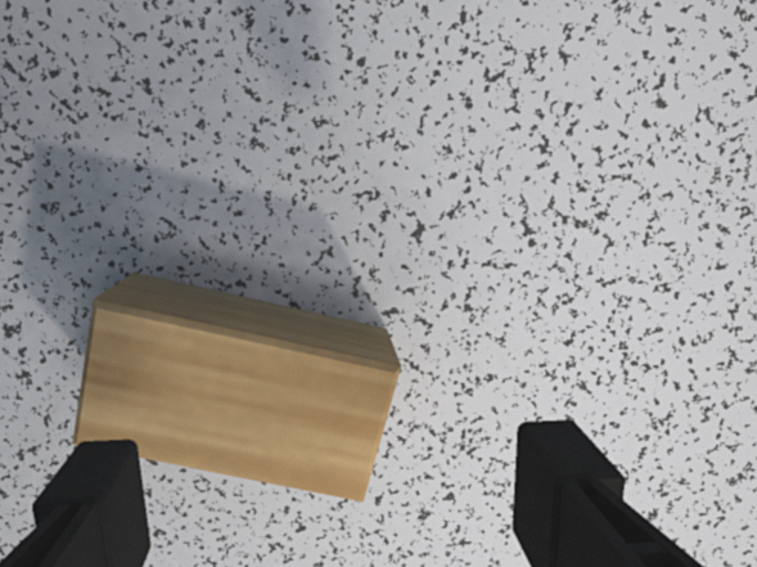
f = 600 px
[request] What's the along-axis gap between the gripper tips and the block, in millimetres?
[reply] 33
[request] How far is the point at [753, 80] from the fingertips, broken down into sideways, up-down and forward-back, in millimetres?
[reply] right: 97 / up: 62 / forward: 63
[request] how much to move the arm left or right and up or down so it lines up with the block
Use millimetres.
[reply] left: 18 / up: 2
[request] Is the point at [409, 243] on the left or right of the gripper as seen in the photo?
[reply] right
[request] How far is the point at [363, 302] displaced sideways from the gripper fingers, in millimetres?
[reply] right: 9
[request] Distance from the jaw tips to the point at [363, 302] along the approach axis, in millimetres?
[reply] 63
